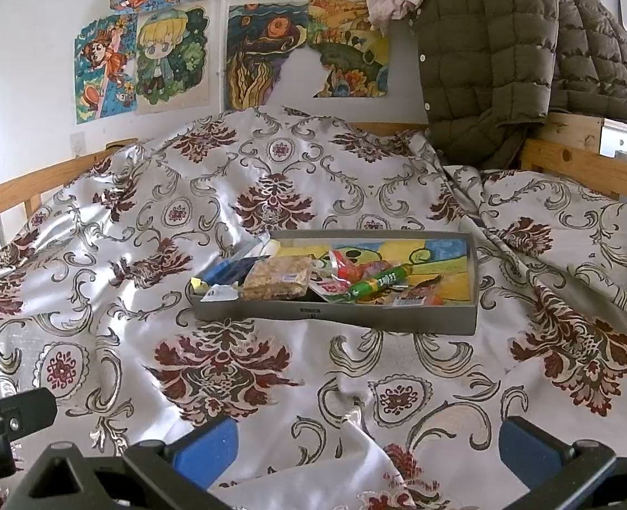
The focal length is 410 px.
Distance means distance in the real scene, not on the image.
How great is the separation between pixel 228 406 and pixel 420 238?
41.9cm

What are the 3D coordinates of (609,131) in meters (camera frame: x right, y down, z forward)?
(0.521, -0.252, 0.581)

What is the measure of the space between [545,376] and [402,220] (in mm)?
500

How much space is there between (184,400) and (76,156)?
1.298 m

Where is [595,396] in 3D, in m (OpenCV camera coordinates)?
(0.251, 0.120, 0.286)

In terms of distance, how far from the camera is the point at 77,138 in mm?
1267

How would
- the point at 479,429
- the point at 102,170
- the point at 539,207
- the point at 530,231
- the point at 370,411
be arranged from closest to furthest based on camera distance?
the point at 479,429 < the point at 370,411 < the point at 530,231 < the point at 539,207 < the point at 102,170

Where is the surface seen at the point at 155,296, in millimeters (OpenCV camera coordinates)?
(-218, 51, 535)

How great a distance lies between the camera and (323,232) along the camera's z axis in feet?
2.293

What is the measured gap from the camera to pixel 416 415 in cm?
29.7

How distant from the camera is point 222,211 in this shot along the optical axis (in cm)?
76.4

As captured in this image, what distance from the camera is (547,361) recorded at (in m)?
0.324

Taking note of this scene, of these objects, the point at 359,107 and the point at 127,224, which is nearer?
the point at 127,224

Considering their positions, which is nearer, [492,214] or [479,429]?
[479,429]

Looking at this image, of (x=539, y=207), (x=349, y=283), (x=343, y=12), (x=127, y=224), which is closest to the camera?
(x=349, y=283)

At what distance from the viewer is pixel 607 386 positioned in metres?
0.288

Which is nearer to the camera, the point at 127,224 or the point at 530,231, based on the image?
the point at 530,231

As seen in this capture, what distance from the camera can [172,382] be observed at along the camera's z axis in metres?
0.371

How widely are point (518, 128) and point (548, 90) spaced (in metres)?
0.120

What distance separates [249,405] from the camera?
349 mm

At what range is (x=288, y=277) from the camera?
1.520 ft

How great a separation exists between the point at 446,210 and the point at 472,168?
0.186m

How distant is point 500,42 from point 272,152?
57.2 centimetres
